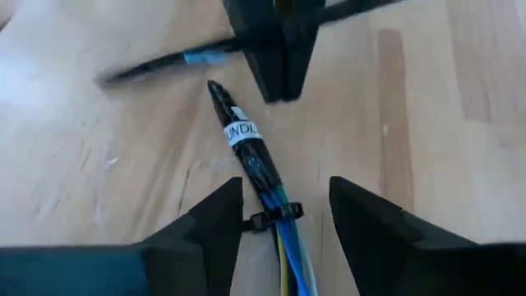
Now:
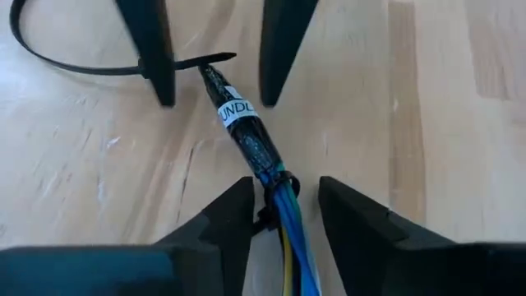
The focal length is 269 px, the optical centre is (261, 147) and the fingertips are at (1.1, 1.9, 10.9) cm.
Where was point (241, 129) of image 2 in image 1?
[244, 150]
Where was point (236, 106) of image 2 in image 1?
[240, 127]
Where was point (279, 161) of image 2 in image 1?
[279, 183]
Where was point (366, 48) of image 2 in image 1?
[357, 73]
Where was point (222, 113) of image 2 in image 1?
[227, 133]
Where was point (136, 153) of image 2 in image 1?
[135, 173]
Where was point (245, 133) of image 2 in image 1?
[248, 154]
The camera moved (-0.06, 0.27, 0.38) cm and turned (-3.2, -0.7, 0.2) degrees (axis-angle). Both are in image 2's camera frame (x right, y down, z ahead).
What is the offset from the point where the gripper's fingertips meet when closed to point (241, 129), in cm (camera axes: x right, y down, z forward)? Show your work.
In image 1: (244, 150)
Lens distortion: small
With the camera's turn undone = (244, 150) rotated by (3.2, 0.7, -0.2) degrees = (247, 135)
Disparity in x = 247 - 241 = 6 px, too small to triangulate
Estimated depth ≈ 10.6 cm
Right of the camera = (x - centre x) * depth / focal length = (241 - 261) * 10.6 / 269 = -0.8 cm
Down from the camera = (y - centre y) * depth / focal length = (129 - 147) * 10.6 / 269 = -0.7 cm
Offset = (right, down, depth) - fingertips = (-0.8, -0.7, 10.6) - (1.1, 1.9, 10.9) = (-1.9, -2.6, -0.3) cm
Between the fingers? no
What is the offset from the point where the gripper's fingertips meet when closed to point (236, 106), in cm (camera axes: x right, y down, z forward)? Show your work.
In image 1: (240, 127)
Lens distortion: small
With the camera's turn undone = (240, 127) rotated by (3.2, 0.7, -0.2) degrees = (243, 112)
Disparity in x = 243 - 236 = 7 px, too small to triangulate
Estimated depth ≈ 10.9 cm
Right of the camera = (x - centre x) * depth / focal length = (236 - 261) * 10.9 / 269 = -1.0 cm
Down from the camera = (y - centre y) * depth / focal length = (106 - 147) * 10.9 / 269 = -1.7 cm
Offset = (right, down, depth) - fingertips = (-1.0, -1.7, 10.9) - (1.1, 1.9, 10.9) = (-2.1, -3.6, 0.0) cm
Between the fingers? no
